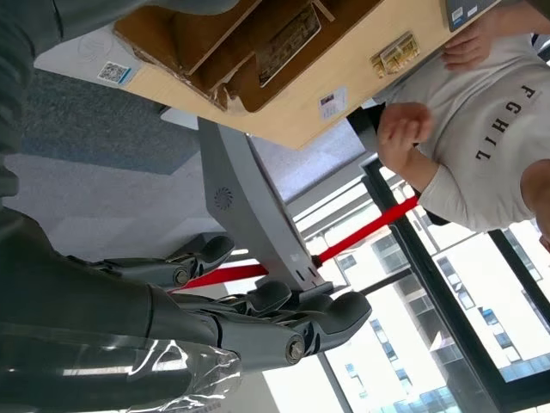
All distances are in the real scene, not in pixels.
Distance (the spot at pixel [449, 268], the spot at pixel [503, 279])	0.44 m
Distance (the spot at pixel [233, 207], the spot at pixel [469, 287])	2.86 m
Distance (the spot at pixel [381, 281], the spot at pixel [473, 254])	0.92 m
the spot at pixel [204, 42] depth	0.27 m
